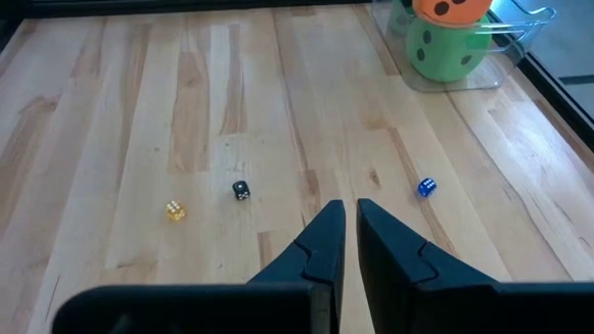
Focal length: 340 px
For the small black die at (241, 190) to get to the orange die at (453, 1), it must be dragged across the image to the right.
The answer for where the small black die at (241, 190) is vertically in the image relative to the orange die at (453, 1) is down.
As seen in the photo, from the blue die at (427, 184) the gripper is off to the left.
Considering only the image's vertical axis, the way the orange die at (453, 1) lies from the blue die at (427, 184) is up.
